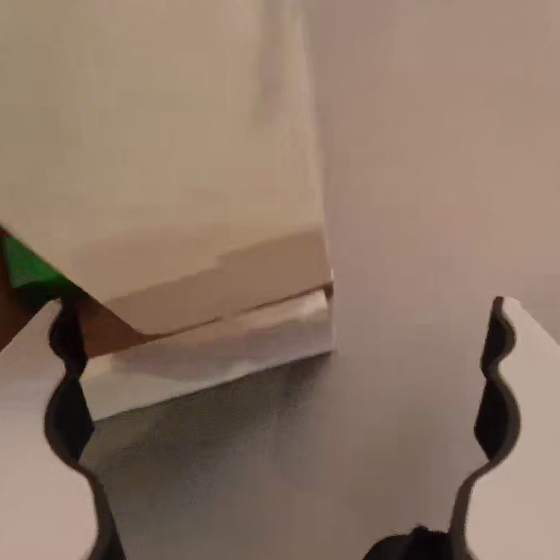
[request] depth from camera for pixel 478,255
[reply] Around 0.202 m.
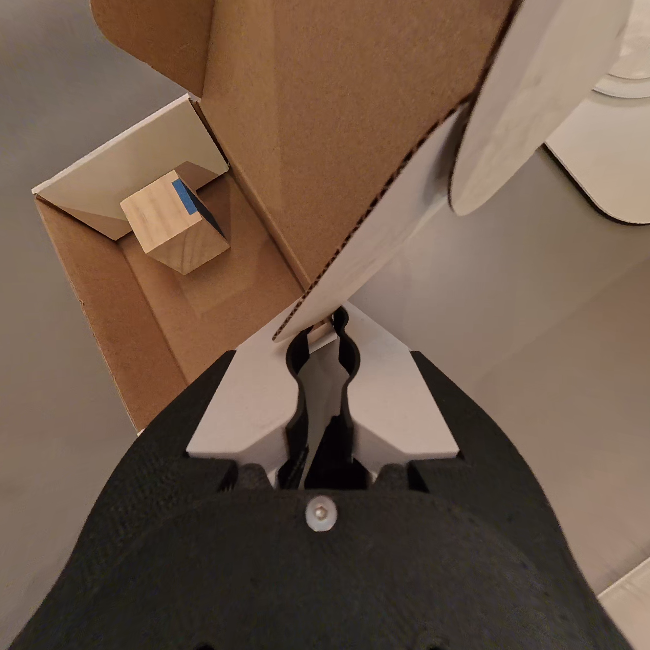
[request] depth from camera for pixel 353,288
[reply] Around 0.090 m.
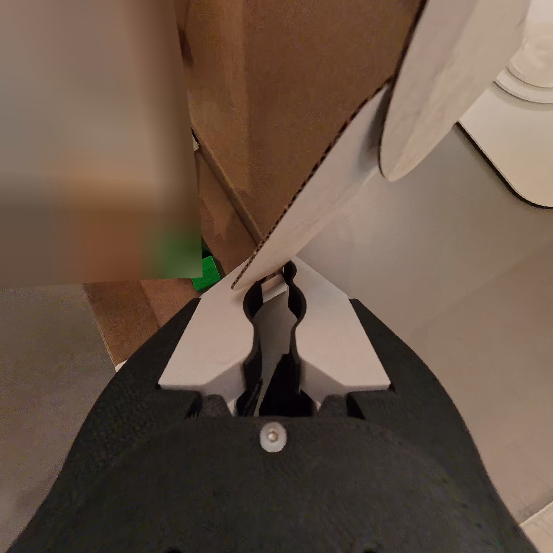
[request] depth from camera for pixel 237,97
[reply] Around 0.113 m.
